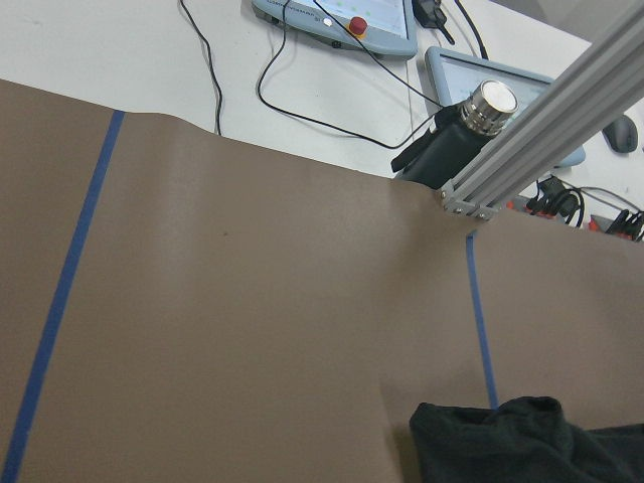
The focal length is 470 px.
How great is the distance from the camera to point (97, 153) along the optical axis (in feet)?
1.44

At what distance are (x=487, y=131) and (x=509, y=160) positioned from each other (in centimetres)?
5.0

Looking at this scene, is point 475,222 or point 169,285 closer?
point 169,285

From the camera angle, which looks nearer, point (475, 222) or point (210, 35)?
point (475, 222)

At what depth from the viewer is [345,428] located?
1.317 feet

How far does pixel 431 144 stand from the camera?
0.55 meters

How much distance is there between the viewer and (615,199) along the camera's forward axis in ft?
2.90

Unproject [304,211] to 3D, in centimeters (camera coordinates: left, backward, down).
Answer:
(1.9, -49.1, -3.4)

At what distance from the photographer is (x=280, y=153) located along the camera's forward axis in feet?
1.69

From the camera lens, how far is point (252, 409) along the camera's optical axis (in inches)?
15.07

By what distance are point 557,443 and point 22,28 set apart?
76.9 centimetres

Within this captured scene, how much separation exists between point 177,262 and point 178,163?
0.11 meters

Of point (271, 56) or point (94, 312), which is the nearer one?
point (94, 312)

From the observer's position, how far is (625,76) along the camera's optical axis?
38.2cm

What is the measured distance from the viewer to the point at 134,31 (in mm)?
664

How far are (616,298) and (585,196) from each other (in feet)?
1.03

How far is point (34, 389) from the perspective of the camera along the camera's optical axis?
33.6 centimetres

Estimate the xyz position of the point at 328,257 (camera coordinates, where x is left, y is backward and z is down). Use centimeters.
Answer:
(-0.6, -47.5, 1.3)

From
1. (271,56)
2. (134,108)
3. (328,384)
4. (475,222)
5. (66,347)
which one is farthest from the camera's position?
(271,56)

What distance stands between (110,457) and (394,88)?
69.4 centimetres

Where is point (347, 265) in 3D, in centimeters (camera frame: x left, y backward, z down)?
(-2.6, -47.8, 2.1)

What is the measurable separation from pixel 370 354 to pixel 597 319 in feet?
1.03

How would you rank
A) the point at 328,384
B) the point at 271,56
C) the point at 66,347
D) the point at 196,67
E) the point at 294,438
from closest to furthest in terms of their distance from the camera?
the point at 66,347, the point at 294,438, the point at 328,384, the point at 196,67, the point at 271,56
